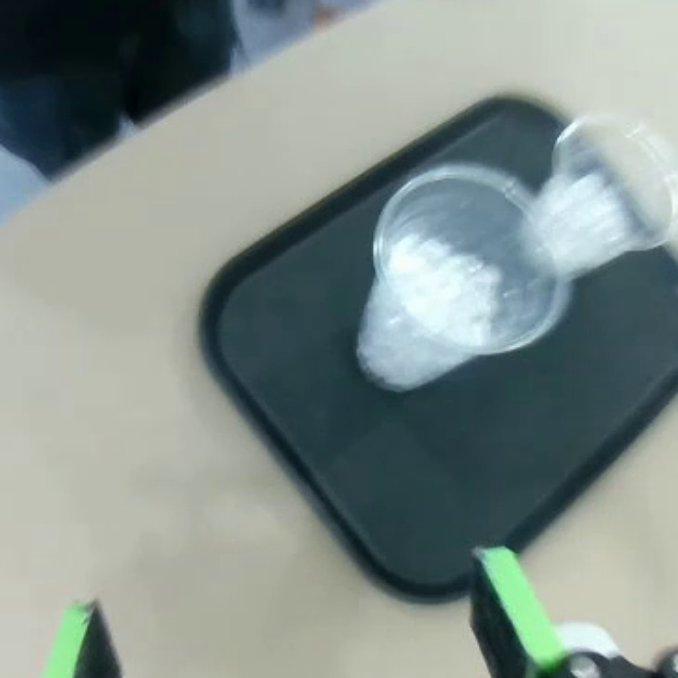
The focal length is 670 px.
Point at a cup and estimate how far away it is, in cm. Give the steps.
Position in the image: (467, 286)
Opposite edges: (408, 180), (476, 355)
Apparent size = sqrt((476 - 408)^2 + (355 - 180)^2) = 188 px
Actual size ≈ 8.6 cm
Depth = focal length * actual size / apparent size = 670 * 8.6 / 188 = 30.6 cm
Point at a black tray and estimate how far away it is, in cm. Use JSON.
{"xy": [459, 463], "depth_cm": 42.6}
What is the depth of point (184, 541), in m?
0.41
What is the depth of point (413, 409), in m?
0.43
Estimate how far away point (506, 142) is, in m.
0.48
